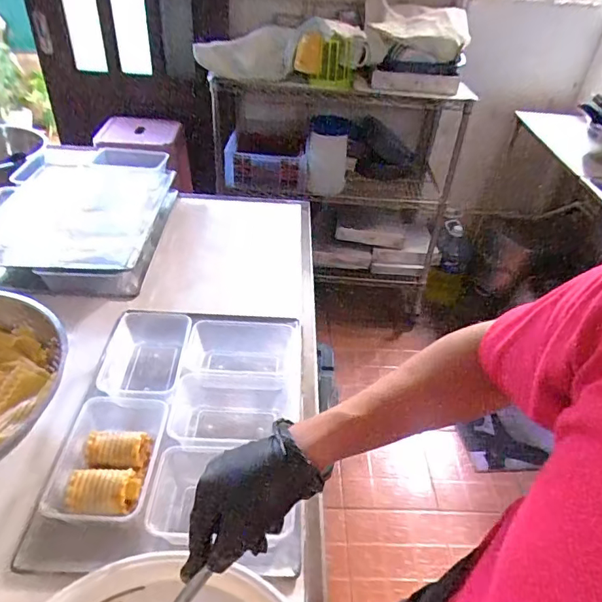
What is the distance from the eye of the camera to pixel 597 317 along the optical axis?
0.818ft

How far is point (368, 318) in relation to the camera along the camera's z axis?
2173 millimetres

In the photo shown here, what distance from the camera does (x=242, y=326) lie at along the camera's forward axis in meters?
0.814

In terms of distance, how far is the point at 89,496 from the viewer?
0.571 metres

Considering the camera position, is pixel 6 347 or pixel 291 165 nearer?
pixel 6 347

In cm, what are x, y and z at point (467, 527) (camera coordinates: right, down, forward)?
(52.1, 70.9, 146.5)

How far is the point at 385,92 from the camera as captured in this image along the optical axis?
4.867 feet

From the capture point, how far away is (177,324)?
82.2 cm

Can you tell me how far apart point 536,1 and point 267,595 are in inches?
72.92

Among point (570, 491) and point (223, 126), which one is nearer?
point (570, 491)

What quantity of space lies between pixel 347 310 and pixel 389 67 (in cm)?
105.6

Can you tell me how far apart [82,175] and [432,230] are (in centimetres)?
138.0

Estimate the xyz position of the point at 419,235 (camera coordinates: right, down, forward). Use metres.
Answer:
(0.507, -0.281, 2.001)

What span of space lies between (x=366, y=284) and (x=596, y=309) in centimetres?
185.2

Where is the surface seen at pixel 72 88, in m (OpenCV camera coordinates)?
(-1.022, -0.952, 2.093)

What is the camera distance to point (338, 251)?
6.511 feet

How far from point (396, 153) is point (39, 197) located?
1.265 metres

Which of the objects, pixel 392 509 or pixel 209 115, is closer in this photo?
pixel 392 509

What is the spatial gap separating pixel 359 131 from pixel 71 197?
1.034 m

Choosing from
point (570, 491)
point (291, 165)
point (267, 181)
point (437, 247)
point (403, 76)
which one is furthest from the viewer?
point (437, 247)

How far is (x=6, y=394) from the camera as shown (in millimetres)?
626

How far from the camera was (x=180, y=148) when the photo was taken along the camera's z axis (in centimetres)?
184.0

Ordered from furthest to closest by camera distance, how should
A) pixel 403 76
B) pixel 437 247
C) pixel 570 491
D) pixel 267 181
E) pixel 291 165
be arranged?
1. pixel 437 247
2. pixel 267 181
3. pixel 291 165
4. pixel 403 76
5. pixel 570 491
